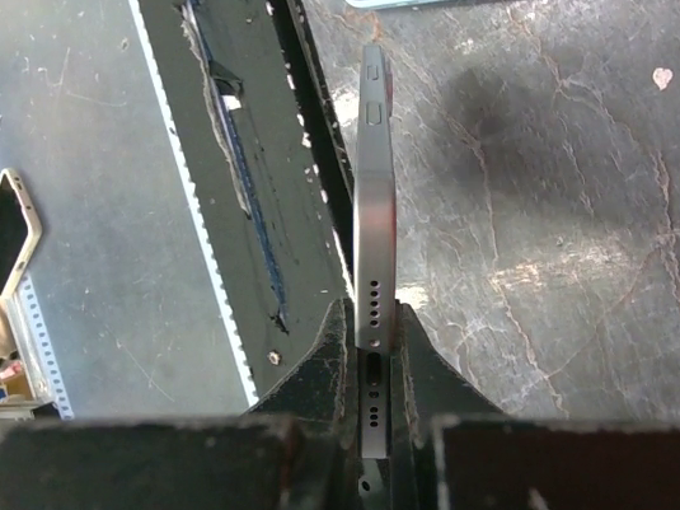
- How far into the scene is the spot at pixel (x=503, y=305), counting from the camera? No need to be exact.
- 24 centimeters
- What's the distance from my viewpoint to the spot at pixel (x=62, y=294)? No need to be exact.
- 57 centimeters
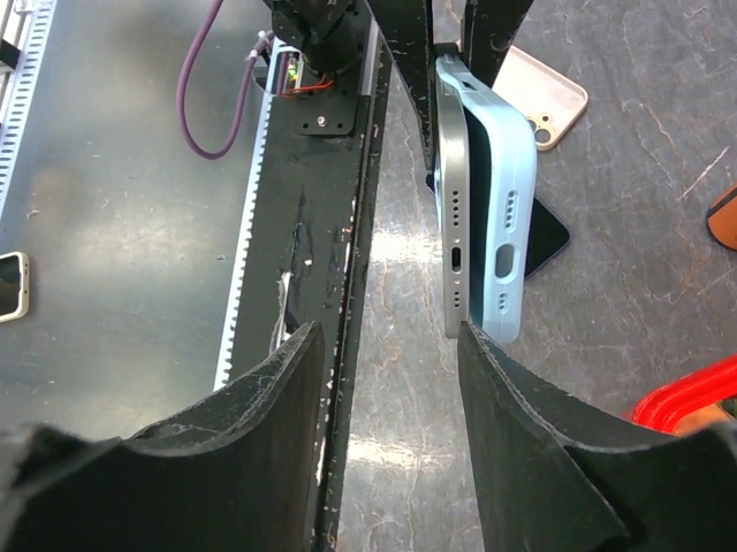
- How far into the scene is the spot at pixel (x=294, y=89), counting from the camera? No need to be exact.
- 57 centimeters
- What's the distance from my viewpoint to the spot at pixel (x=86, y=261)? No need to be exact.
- 60 centimeters
